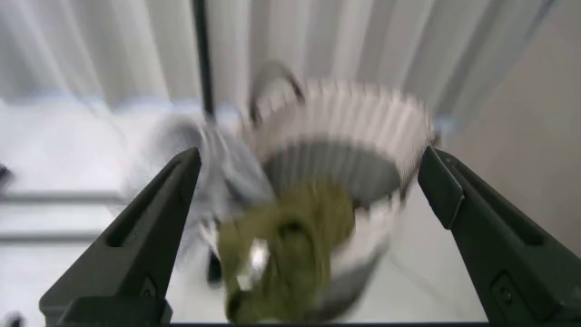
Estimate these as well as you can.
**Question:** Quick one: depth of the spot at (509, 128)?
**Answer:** 93 centimetres

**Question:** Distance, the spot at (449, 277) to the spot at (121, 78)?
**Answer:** 141 centimetres

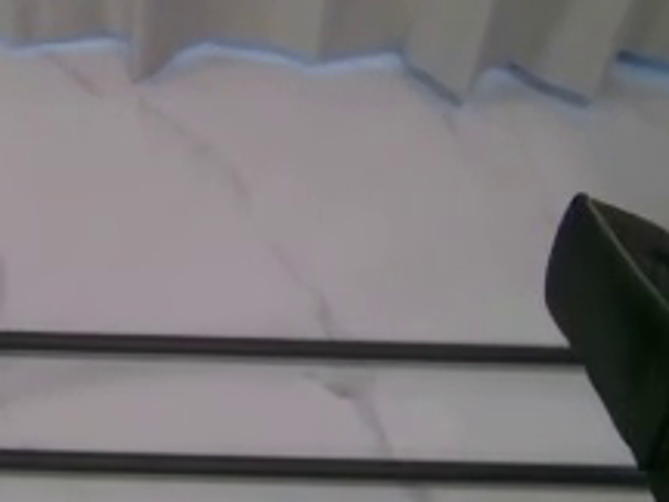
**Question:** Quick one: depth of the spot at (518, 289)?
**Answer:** 116 centimetres

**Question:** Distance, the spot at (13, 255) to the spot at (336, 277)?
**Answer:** 35 centimetres

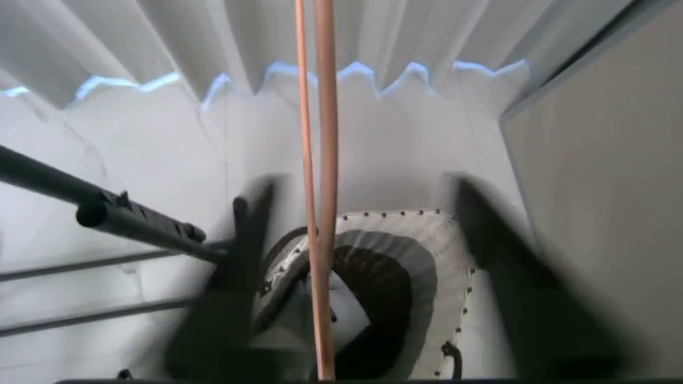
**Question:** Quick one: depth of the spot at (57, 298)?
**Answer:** 94 centimetres

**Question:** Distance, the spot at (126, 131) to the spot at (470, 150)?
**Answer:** 109 centimetres

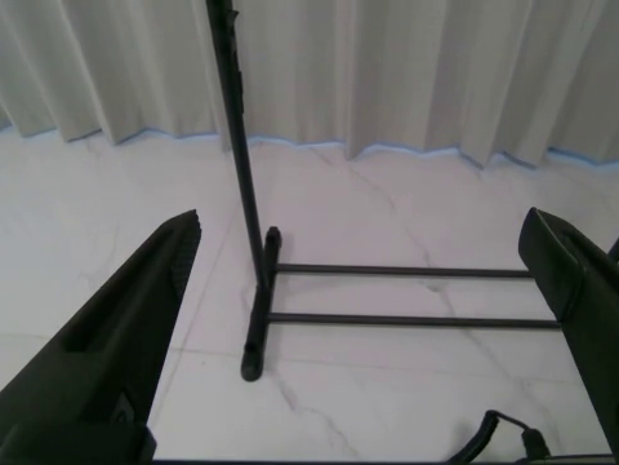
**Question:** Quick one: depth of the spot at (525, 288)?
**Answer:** 95 centimetres

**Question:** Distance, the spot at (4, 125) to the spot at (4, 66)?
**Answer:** 25 centimetres

